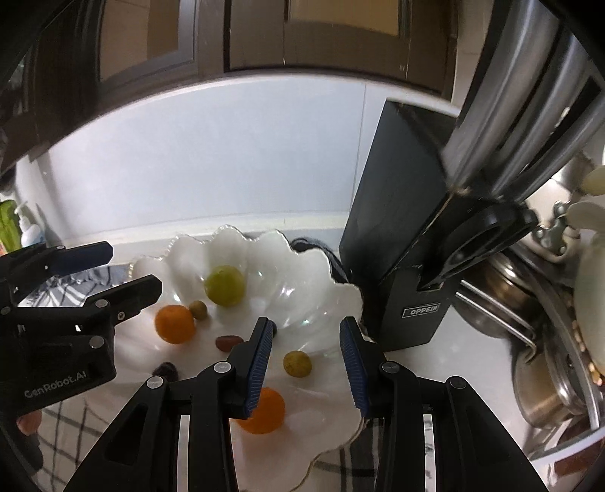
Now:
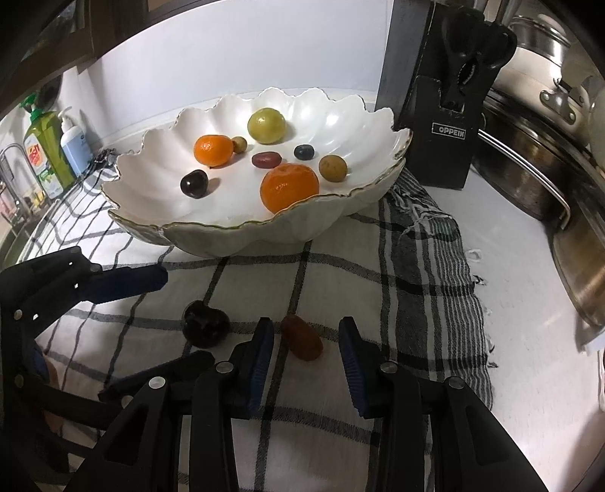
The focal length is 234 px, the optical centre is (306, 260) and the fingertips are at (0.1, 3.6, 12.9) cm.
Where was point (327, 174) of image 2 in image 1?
[291, 370]
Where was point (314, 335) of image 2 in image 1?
out of view
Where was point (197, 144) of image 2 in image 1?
[159, 318]
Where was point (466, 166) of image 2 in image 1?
[435, 327]
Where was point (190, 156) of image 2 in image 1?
[153, 330]
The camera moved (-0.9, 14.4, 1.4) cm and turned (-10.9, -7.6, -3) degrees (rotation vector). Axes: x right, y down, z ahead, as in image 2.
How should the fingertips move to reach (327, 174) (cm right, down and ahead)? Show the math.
Match in image 1: (291, 370)
Lens distortion: too large to triangulate
Depth by eye ~ 20.5 cm
Right of the camera ~ 2.0 cm
Down from the camera ~ -8.0 cm
Offset = (right, down, depth) - fingertips = (2.0, -8.0, 20.5) - (0.1, 3.6, 12.9) = (1.9, -11.6, 7.6) cm
Is that point where the fingertips would close? no
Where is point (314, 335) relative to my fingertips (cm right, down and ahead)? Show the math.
Match in image 1: out of view, so can't triangulate
Depth by eye ~ 12.3 cm
Right of the camera ~ 0.4 cm
Down from the camera ~ 4.1 cm
Offset = (right, down, depth) - fingertips = (0.4, 4.1, 12.3) - (0.1, 3.6, 12.9) = (0.3, 0.5, -0.6) cm
Is that point where the fingertips would close? yes
